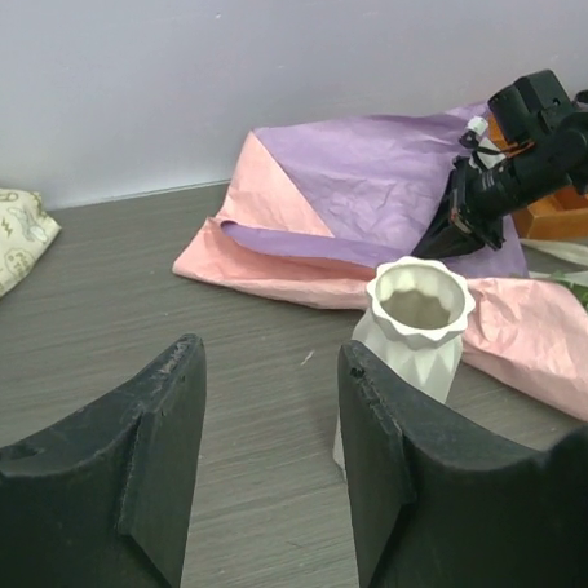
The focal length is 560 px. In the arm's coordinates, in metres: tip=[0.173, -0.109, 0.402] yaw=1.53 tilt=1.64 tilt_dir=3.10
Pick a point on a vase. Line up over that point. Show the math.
Vase: pixel (421, 361)
Going straight down, the gripper lands: below the image
Error right in the image ≈ 0.100 m
Error up in the image ≈ 0.124 m
Image right, in the arm's axes = (cos(yaw), sin(yaw)) = (cos(1.53), sin(1.53)) = (0.041, 0.999)
Image up, in the arm's axes = (-sin(yaw), cos(yaw)) = (-0.999, 0.041)
Move = error right × image right + error up × image up = 0.100 × (0.041, 0.999) + 0.124 × (-0.999, 0.041) = (-0.120, 0.105) m
New position = tip + move = (0.173, -0.109) + (-0.120, 0.105) = (0.053, -0.004) m
Length of the move = √((-0.120)² + 0.105²) = 0.159 m
Lined up before moving (within 0.02 m)? 0.159 ≥ 0.02, so no
